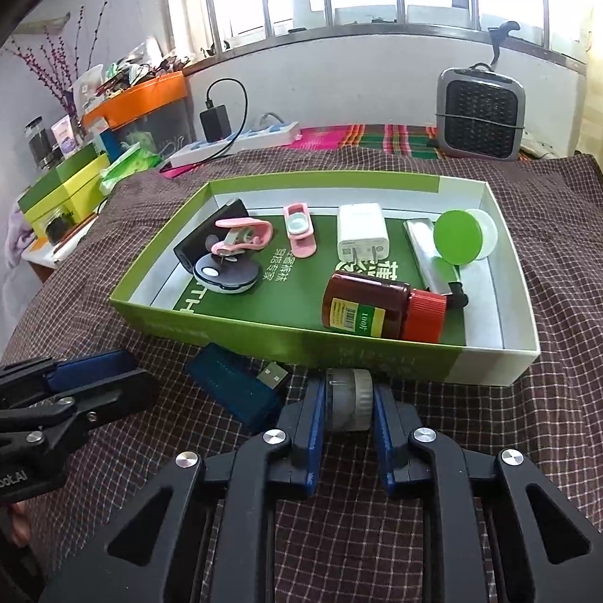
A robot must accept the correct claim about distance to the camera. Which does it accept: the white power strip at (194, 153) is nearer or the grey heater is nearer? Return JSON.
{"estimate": "the grey heater is nearer"}
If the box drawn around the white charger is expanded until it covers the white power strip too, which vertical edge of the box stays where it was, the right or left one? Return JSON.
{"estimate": "right"}
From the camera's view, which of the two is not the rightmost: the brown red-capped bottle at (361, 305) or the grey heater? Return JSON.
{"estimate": "the brown red-capped bottle"}
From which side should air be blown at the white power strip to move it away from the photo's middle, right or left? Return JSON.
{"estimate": "right"}
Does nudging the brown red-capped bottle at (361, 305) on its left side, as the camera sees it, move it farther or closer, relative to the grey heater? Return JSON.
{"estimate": "closer"}
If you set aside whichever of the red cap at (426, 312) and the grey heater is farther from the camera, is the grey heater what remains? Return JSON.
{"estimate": "no"}
